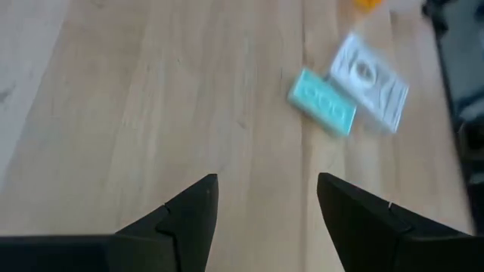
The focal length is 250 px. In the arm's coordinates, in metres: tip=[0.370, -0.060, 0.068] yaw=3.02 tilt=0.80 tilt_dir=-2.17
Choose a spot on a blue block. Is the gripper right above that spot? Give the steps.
Blue block: pixel (313, 95)
Spot straight below the gripper: (216, 196)
Offset right in the image ≈ 0.079 m
Offset up in the image ≈ 0.088 m
Image right, in the arm's axes = (cos(yaw), sin(yaw)) = (cos(3.02), sin(3.02)) = (-0.993, 0.121)
Image up, in the arm's axes = (-sin(yaw), cos(yaw)) = (-0.121, -0.993)
Move = offset right × image right + offset up × image up = 0.079 × (-0.993, 0.121) + 0.088 × (-0.121, -0.993) = (-0.089, -0.078) m
Target = tip + move = (0.370, -0.060) + (-0.089, -0.078) = (0.281, -0.138) m
Distance to move = √((-0.089)² + (-0.078)²) = 0.118 m
Lined up (within 0.02 m)? 0.118 ≥ 0.02, so no
